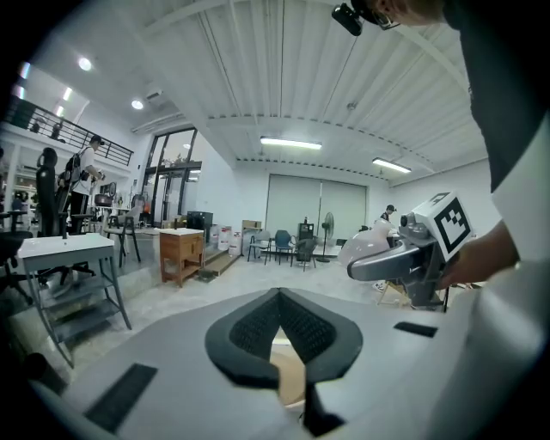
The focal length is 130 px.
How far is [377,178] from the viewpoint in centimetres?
383.7

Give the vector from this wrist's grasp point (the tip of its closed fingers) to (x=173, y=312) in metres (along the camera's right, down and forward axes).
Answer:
(-1.056, 0.884, 0.836)

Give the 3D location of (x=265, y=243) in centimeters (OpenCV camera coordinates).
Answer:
(-26.8, 61.3, 342.1)

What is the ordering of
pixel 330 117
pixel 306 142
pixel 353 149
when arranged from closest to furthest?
pixel 330 117
pixel 306 142
pixel 353 149

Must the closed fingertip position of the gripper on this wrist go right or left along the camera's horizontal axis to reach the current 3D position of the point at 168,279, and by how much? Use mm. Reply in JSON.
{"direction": "left", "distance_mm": 1617}

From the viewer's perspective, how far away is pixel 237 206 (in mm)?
3898

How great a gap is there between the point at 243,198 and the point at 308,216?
2.092 m

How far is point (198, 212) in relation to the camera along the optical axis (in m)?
3.161

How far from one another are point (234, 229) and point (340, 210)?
3.484 metres

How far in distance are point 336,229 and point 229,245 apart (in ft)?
10.837

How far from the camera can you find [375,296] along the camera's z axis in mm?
1531

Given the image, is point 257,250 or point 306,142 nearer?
point 306,142

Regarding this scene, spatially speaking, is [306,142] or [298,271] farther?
[298,271]

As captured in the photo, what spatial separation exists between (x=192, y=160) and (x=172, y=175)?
1.056m

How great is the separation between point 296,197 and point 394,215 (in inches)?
132.30

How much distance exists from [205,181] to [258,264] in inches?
123.34

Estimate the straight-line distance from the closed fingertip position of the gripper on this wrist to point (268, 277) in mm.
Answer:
2357

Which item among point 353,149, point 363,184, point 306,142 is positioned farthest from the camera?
point 363,184

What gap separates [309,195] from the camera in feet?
13.269

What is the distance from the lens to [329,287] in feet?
6.314

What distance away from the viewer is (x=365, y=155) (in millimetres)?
2695

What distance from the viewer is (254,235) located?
129.31 inches

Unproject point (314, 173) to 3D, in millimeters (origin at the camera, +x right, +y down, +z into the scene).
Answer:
(1235, -1514, 3881)

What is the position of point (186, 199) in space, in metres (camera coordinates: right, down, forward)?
(-3.345, -0.783, 4.232)

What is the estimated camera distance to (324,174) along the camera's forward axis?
12.722ft

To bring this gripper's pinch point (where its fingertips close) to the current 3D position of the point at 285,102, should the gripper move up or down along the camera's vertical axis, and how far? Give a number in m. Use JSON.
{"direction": "up", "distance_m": 1.893}

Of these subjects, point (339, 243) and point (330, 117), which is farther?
point (339, 243)
